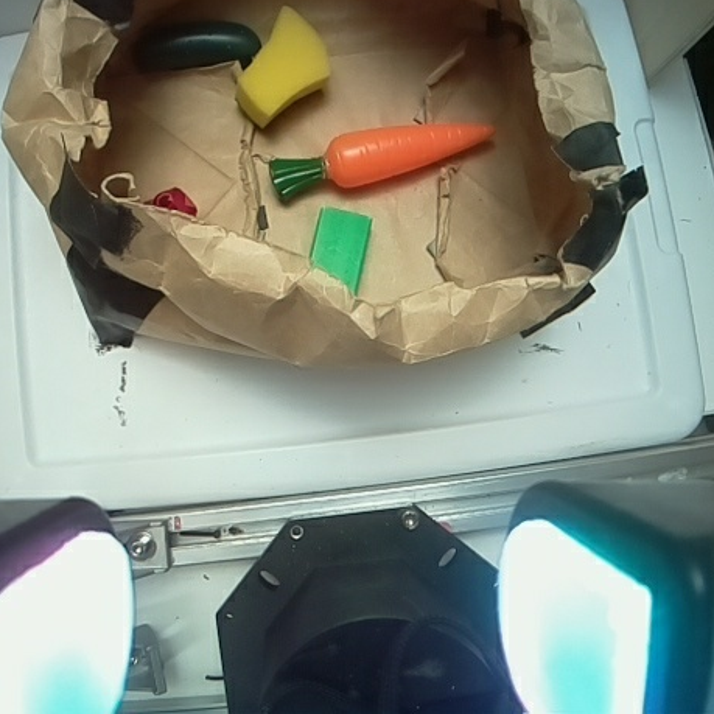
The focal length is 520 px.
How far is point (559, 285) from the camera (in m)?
0.18
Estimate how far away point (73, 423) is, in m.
0.28
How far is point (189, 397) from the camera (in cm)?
28.5
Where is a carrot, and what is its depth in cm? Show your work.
Location: (361, 157)
Opposite edges: (271, 177), (493, 130)
Size in the image = sqrt((493 - 271)**2 + (177 - 130)**2) = 227 px
True size ~ 12.7 cm
Distance from the camera = focal length * true size / size in the image = 520 * 12.7 / 227 = 29.1 cm
